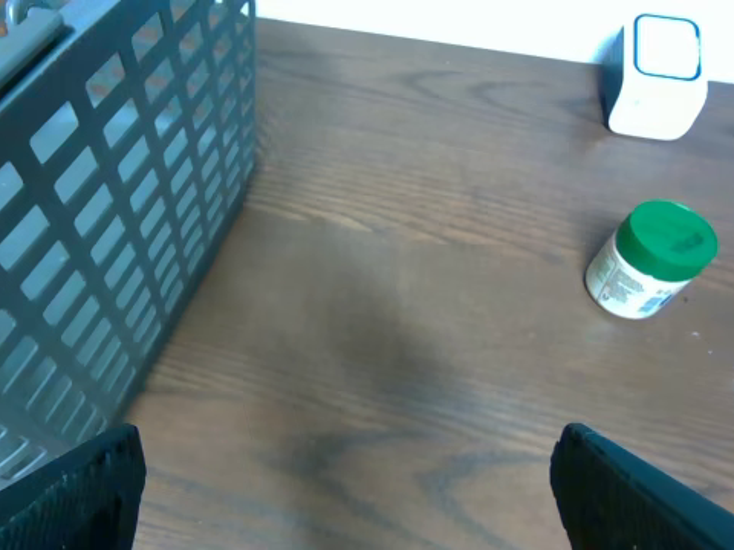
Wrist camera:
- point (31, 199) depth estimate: 7.1 inches.
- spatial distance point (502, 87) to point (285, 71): 10.6 inches.
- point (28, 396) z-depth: 8.6 inches.
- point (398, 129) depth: 22.0 inches.
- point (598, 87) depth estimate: 24.7 inches.
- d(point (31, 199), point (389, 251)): 12.4 inches.
